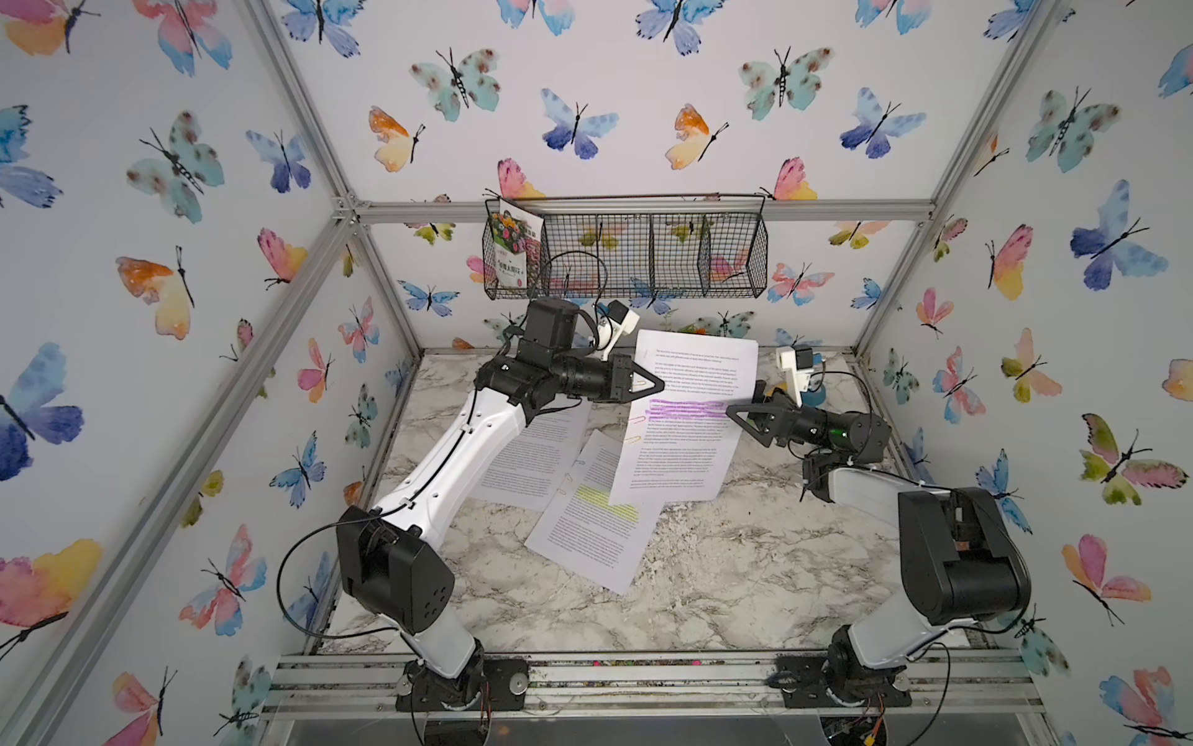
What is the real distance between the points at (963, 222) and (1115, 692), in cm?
77.7
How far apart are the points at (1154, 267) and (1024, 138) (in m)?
0.320
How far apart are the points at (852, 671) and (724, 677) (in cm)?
20.3
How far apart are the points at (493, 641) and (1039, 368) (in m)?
0.993
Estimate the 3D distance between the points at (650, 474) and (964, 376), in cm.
65.0
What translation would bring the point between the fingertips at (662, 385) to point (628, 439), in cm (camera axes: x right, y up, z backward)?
-5.1, -8.1, -0.7
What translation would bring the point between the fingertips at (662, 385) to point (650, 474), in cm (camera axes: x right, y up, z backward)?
-1.4, -14.3, -5.9
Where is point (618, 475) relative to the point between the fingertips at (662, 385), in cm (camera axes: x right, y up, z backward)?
-6.6, -14.3, -3.7
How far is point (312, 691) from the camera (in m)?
0.757
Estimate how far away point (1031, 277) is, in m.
0.768
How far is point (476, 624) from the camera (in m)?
0.816
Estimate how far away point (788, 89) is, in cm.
81.1
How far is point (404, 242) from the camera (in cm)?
102.1
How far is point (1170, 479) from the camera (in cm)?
55.7
